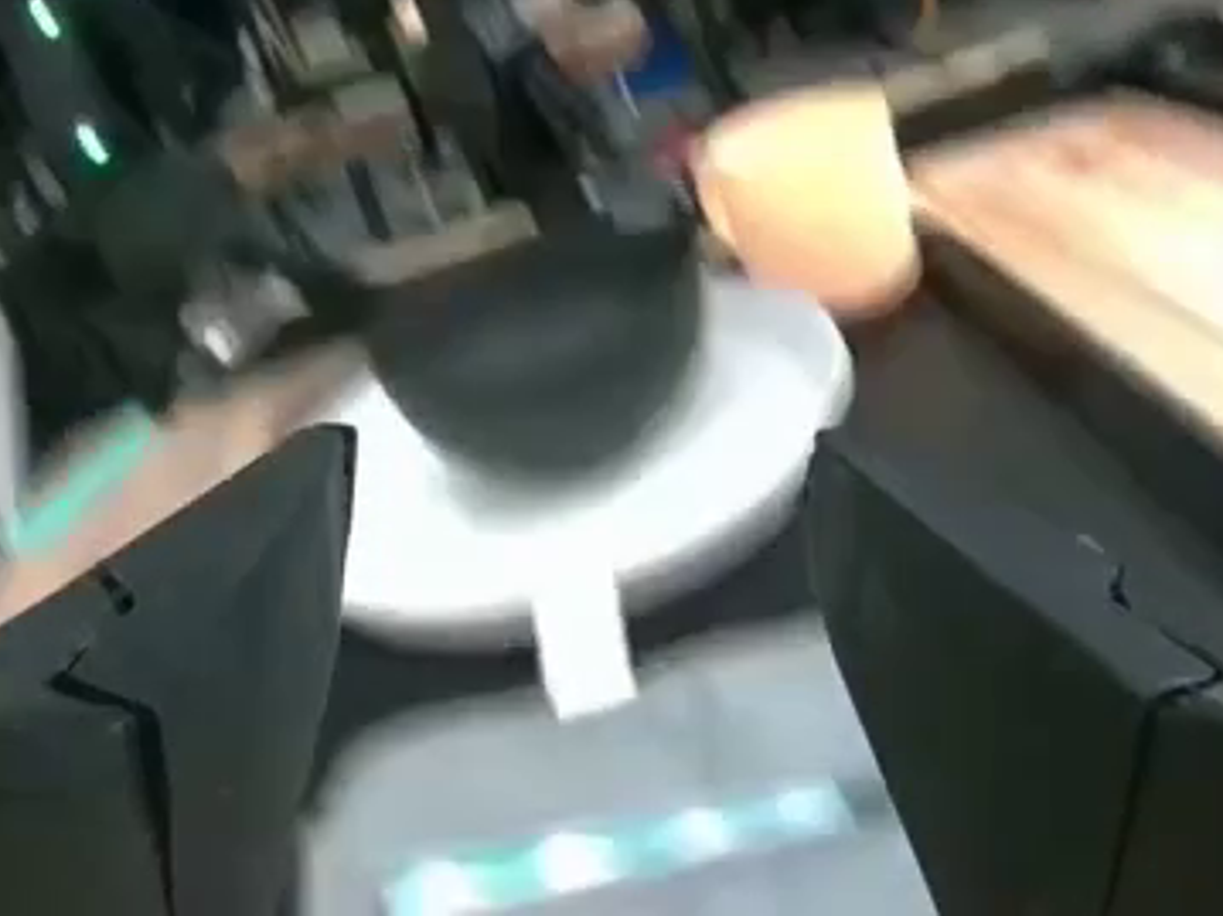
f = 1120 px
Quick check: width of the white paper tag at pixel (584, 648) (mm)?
27

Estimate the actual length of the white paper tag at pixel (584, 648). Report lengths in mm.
43

